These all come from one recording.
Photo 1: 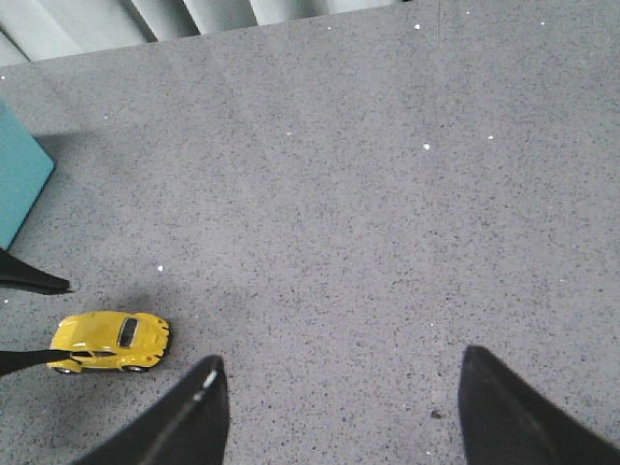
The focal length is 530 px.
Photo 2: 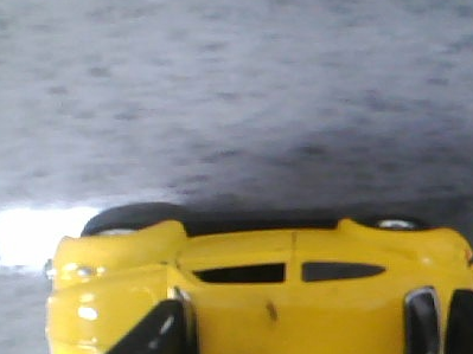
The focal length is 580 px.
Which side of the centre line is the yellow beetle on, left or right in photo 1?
Left
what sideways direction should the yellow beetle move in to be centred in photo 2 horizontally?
Left
